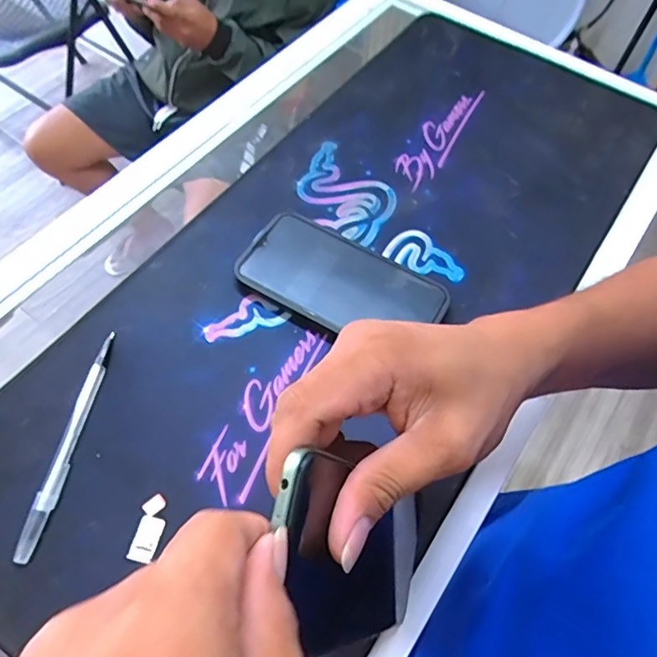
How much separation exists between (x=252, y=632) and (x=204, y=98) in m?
1.213

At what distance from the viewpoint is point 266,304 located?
40.5 cm

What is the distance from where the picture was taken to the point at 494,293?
419mm

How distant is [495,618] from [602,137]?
1.487 feet

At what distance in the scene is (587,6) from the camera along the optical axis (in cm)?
178.4

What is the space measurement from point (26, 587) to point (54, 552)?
0.022m

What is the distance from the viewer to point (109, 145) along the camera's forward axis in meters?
1.214

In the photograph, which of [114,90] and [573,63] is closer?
[573,63]

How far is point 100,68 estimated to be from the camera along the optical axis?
1.936m

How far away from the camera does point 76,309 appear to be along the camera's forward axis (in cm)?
145.4

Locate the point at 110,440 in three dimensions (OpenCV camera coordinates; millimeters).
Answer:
(-146, 75, 349)

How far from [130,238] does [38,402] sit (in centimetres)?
131.5

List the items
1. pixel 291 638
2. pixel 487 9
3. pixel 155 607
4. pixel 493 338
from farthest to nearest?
1. pixel 487 9
2. pixel 493 338
3. pixel 291 638
4. pixel 155 607

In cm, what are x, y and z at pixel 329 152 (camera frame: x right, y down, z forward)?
(0.1, -16.2, 48.4)

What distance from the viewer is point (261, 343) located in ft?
1.283

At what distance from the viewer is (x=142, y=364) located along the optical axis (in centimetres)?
37.6

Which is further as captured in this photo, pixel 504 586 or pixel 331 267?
pixel 331 267

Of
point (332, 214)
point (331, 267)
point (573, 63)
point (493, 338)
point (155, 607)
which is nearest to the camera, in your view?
point (155, 607)

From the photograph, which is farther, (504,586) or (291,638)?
(504,586)

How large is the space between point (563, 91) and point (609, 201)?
0.165m

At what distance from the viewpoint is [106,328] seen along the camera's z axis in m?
0.385

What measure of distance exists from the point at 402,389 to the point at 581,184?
14.36 inches

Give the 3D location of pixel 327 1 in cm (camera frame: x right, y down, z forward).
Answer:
(-0.3, -66.6, 106.3)
